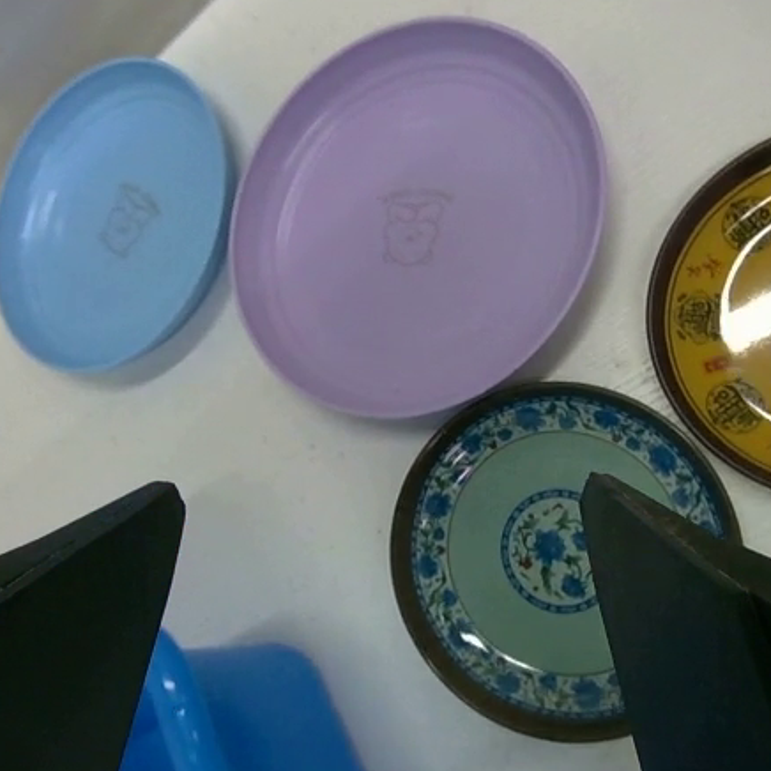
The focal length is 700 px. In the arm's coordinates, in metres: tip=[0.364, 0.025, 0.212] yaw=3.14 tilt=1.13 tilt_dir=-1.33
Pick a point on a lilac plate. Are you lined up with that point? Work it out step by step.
Lilac plate: at (423, 195)
Going straight down, the gripper lands at: (579, 516)
Offset right in the picture ≈ -0.068 m
Offset up in the picture ≈ 0.165 m
Picture right, in the arm's axes = (cos(yaw), sin(yaw)) = (cos(3.14), sin(3.14)) = (-1.000, 0.002)
Picture up, in the arm's axes = (-sin(yaw), cos(yaw)) = (-0.002, -1.000)
Move = offset right * picture right + offset up * picture up = -0.068 * (-1.000, 0.002) + 0.165 * (-0.002, -1.000) = (0.068, -0.165) m
New position = tip + move = (0.364, 0.025) + (0.068, -0.165) = (0.432, -0.140) m
Length of the move = sqrt(0.068^2 + (-0.165)^2) = 0.178 m
Lined up (within 0.02 m)? 0.178 >= 0.02, so no
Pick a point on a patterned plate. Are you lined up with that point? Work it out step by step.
Patterned plate: at (494, 587)
Going straight down, the gripper lands at: (579, 516)
Offset right in the picture ≈ -0.040 m
Offset up in the picture ≈ -0.031 m
Picture right, in the arm's axes = (cos(yaw), sin(yaw)) = (cos(3.14), sin(3.14)) = (-1.000, 0.002)
Picture up, in the arm's axes = (-sin(yaw), cos(yaw)) = (-0.002, -1.000)
Move = offset right * picture right + offset up * picture up = -0.040 * (-1.000, 0.002) + (-0.031) * (-0.002, -1.000) = (0.040, 0.031) m
New position = tip + move = (0.364, 0.025) + (0.040, 0.031) = (0.404, 0.056) m
Length of the move = sqrt(0.040^2 + 0.031^2) = 0.051 m
Lined up (within 0.02 m)? 0.051 >= 0.02, so no
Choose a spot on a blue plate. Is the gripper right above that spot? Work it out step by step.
Blue plate: at (115, 193)
Going straight down, the gripper lands at: (579, 516)
Offset right in the picture ≈ -0.283 m
Offset up in the picture ≈ 0.215 m
Picture right, in the arm's axes = (cos(yaw), sin(yaw)) = (cos(3.14), sin(3.14)) = (-1.000, 0.002)
Picture up, in the arm's axes = (-sin(yaw), cos(yaw)) = (-0.002, -1.000)
Move = offset right * picture right + offset up * picture up = -0.283 * (-1.000, 0.002) + 0.215 * (-0.002, -1.000) = (0.283, -0.216) m
New position = tip + move = (0.364, 0.025) + (0.283, -0.216) = (0.647, -0.191) m
Length of the move = sqrt(0.283^2 + (-0.216)^2) = 0.356 m
Lined up (within 0.02 m)? 0.356 >= 0.02, so no
